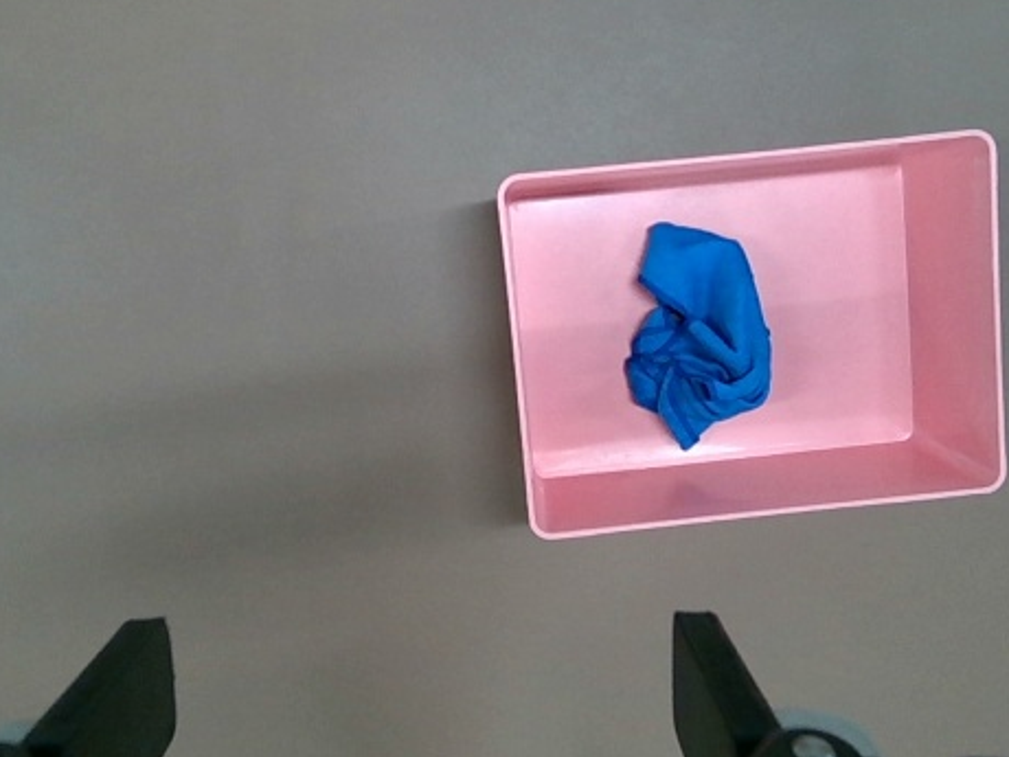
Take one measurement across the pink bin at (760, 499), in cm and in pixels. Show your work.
Real size ~ 33.0 cm
Edges: (514, 358), (999, 312)
Apparent size = sqrt((999 - 514)**2 + (358 - 312)**2) = 487 px
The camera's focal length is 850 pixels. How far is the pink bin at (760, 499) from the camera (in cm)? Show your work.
Distance from the camera = focal length * real size / apparent size = 850 * 33.0 / 487 = 57.6 cm
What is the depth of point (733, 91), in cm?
62.1
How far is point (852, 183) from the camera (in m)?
0.631
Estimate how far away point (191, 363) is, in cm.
64.5
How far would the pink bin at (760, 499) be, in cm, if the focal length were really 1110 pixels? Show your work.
Distance from the camera = focal length * real size / apparent size = 1110 * 33.0 / 487 = 75.2 cm
